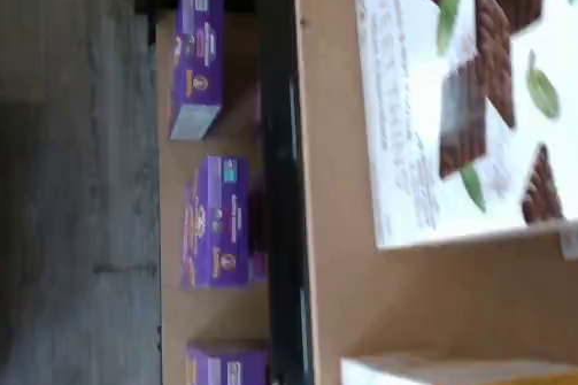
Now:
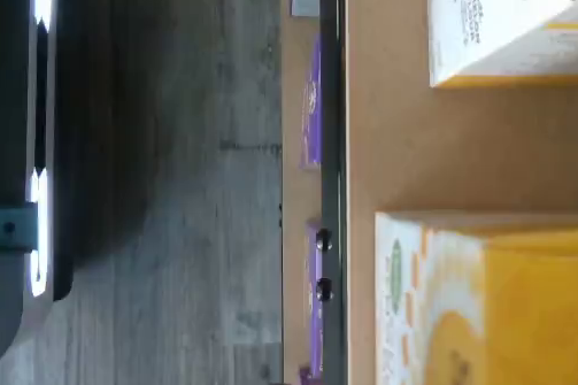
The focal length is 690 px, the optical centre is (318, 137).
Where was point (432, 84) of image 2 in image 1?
[380, 246]
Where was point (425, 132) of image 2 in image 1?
[377, 287]
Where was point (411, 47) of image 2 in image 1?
[362, 218]
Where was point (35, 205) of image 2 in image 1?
out of view
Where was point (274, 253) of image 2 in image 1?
[150, 378]
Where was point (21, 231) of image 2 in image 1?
out of view
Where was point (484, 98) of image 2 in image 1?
[419, 257]
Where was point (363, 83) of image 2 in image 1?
[327, 249]
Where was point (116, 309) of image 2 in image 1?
out of view
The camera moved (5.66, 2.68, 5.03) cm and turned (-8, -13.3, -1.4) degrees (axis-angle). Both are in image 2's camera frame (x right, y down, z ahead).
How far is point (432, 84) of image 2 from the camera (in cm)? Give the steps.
Same point in image 1: (380, 246)
Lens distortion: small
Corrected for the turn = (380, 246) rotated by (8, 13.3, 1.4) degrees = (545, 155)
Shift in x = 545 - 432 = 113 px
Pixels from centre = 545 - 318 = 227 px
Depth = (focal length * move right - pixels from centre * move ahead) / shift = (690 * 5.66 - 227 * 5.03) / 113 = (3905.4 - 1141.81) / 113 = 2763.59 / 113 = 24.5 cm
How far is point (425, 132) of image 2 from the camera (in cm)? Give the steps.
Same point in image 1: (377, 287)
Lens distortion: small
Corrected for the turn = (377, 287) rotated by (8, 13.3, 1.4) degrees = (539, 196)
Shift in x = 539 - 425 = 114 px
Pixels from centre = 539 - 318 = 221 px
Depth = (focal length * move right - pixels from centre * move ahead) / shift = (690 * 5.66 - 221 * 5.03) / 114 = (3905.4 - 1111.63) / 114 = 2793.77 / 114 = 24.5 cm
